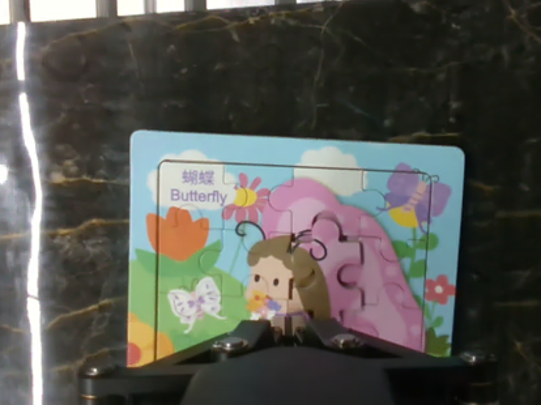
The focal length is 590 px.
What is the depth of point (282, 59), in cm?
25.9
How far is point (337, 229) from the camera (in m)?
0.262
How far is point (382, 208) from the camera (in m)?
0.260
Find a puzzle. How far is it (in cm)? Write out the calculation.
Location: (293, 230)
Endpoints: (131, 248), (456, 253)
Size in the image = √((456 − 131)² + (253 − 248)²) = 325 px
Physical size ≈ 14.6 cm
Distance from the camera = focal length × physical size ÷ size in the image = 590 × 14.6 ÷ 325 = 26.5 cm
